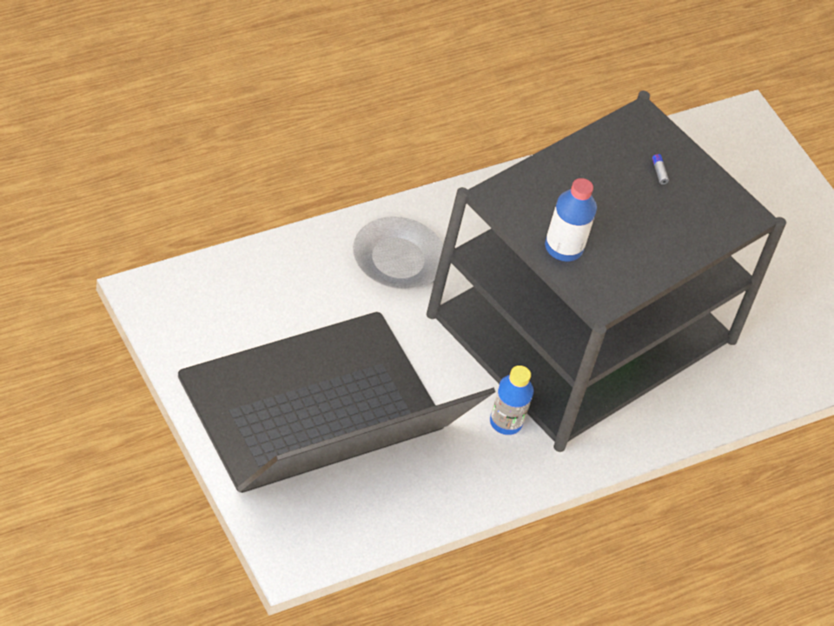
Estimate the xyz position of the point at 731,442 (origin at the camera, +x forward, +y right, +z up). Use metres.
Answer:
(3.866, 0.497, -0.203)

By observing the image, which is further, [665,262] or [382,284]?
[382,284]

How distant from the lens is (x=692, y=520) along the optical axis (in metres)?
4.894

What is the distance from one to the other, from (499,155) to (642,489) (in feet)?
2.989

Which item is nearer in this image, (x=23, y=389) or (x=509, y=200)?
(x=509, y=200)

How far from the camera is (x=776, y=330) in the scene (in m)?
4.023

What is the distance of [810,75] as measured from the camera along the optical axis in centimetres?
575.1

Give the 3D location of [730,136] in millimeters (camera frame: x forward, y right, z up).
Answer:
(4288, 548, 309)

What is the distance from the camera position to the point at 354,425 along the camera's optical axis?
12.321 ft

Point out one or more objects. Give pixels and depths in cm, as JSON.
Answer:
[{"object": "plate", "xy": [398, 252], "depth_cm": 399.7}, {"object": "bottle", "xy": [512, 402], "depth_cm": 373.9}]

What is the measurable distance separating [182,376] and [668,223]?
77.8 centimetres

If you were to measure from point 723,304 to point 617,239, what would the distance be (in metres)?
0.418

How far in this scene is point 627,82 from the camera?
564.2 cm

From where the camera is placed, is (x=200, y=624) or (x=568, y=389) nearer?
(x=568, y=389)

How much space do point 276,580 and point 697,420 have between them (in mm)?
750

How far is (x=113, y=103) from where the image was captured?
5355 mm

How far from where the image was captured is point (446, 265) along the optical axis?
382.2cm

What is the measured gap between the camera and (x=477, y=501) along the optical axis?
3.717 metres
